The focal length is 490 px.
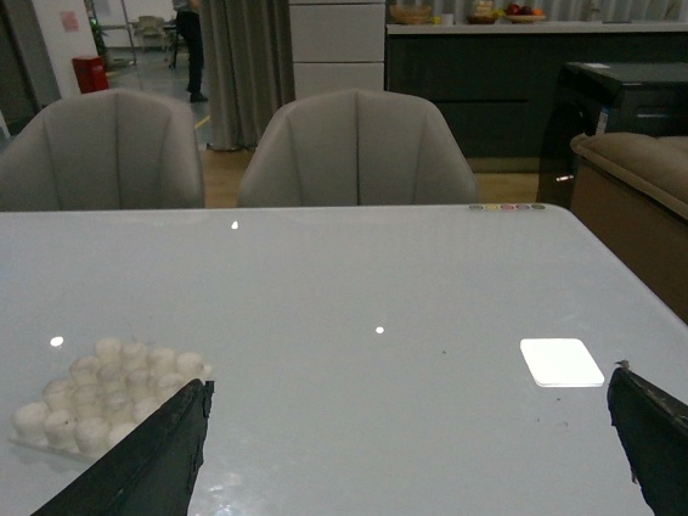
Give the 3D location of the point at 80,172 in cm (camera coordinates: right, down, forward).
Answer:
(-54.5, -17.7, 100.9)

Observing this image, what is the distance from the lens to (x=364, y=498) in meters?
0.370

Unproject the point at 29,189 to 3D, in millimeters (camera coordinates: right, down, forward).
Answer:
(-652, -142, 1010)

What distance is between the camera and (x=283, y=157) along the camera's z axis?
0.952m

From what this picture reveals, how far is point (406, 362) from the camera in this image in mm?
511

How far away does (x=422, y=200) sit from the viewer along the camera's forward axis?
966 millimetres

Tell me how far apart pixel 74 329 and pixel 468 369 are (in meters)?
0.462

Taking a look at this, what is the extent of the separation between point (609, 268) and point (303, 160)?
0.581m

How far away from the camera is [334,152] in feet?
3.176

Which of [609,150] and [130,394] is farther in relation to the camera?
[609,150]

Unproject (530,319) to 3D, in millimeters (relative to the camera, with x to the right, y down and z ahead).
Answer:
(224, 74, 575)

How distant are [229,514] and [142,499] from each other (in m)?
0.331

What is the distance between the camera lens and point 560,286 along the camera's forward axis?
63.8 centimetres

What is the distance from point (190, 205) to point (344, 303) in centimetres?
48.1

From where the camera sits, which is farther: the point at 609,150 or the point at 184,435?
the point at 609,150

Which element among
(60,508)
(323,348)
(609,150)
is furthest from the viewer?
(609,150)

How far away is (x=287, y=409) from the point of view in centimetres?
45.4

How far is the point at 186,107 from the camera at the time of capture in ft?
3.244

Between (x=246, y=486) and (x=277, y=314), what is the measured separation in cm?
24.5

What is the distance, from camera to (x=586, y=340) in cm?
53.8

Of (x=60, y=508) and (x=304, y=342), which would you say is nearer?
(x=60, y=508)

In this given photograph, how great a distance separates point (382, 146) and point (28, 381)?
70.7cm

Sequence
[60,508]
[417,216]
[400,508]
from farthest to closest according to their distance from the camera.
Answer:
[417,216], [400,508], [60,508]
